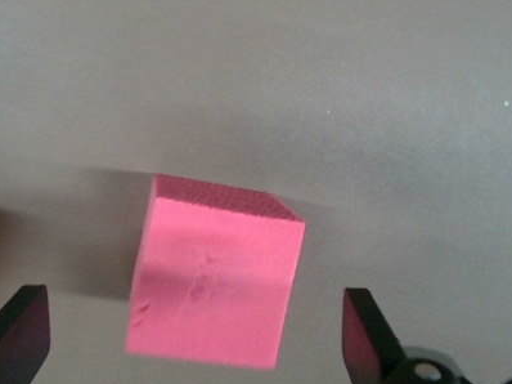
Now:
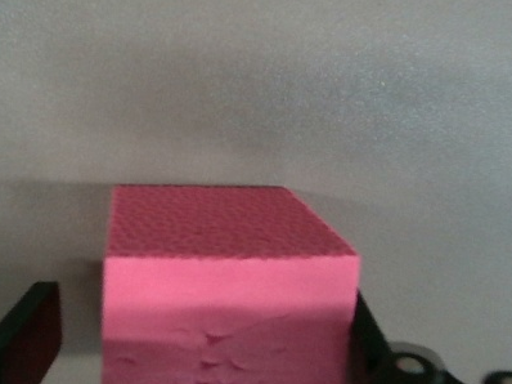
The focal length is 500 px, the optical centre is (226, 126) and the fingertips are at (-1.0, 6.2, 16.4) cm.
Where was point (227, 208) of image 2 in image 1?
[230, 194]
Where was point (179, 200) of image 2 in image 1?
[200, 186]
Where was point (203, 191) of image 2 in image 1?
[216, 186]
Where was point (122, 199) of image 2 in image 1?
[163, 179]
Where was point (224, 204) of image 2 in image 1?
[228, 192]
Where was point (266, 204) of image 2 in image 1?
[255, 197]
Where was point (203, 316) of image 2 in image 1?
[206, 243]
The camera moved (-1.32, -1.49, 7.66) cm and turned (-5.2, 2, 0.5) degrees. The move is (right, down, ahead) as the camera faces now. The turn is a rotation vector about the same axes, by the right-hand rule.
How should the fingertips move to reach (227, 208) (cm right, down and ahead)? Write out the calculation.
Match in image 1: (230, 194)
Lens distortion: small
Corrected for the turn = (230, 194) rotated by (5.2, -2, -0.5) degrees = (213, 148)
Parallax in y = 148 - 208 = -60 px
Pixels from centre = 148 - 126 = 22 px
Depth = (focal length * move down - pixels from centre * move ahead) / parallax = (500 * (-1.49) - 22 * 7.66) / (-60) = (-745 - 168.52) / (-60) = -913.52 / (-60) = 15.2 cm
Right of the camera = (x - centre x) * depth / focal length = (227 - 226) * 15.2 / 500 = 0.0 cm
Down from the camera = (y - centre y) * depth / focal length = (208 - 126) * 15.2 / 500 = 2.5 cm
Offset = (right, down, depth) - fingertips = (0.0, 2.5, 15.2) - (-1.0, 6.2, 16.4) = (1.0, -3.7, -1.2) cm
Between the fingers? no
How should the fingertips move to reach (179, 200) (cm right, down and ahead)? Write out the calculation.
Match in image 1: (200, 186)
Lens distortion: small
Corrected for the turn = (200, 186) rotated by (5.2, -2, -0.5) degrees = (183, 141)
Parallax in y = 141 - 200 = -59 px
Pixels from centre = 141 - 126 = 15 px
Depth = (focal length * move down - pixels from centre * move ahead) / parallax = (500 * (-1.49) - 15 * 7.66) / (-59) = (-745 - 114.9) / (-59) = -859.9 / (-59) = 14.6 cm
Right of the camera = (x - centre x) * depth / focal length = (179 - 226) * 14.6 / 500 = -1.4 cm
Down from the camera = (y - centre y) * depth / focal length = (200 - 126) * 14.6 / 500 = 2.2 cm
Offset = (right, down, depth) - fingertips = (-1.4, 2.2, 14.6) - (-1.0, 6.2, 16.4) = (-0.4, -4.0, -1.8) cm
Between the fingers? no
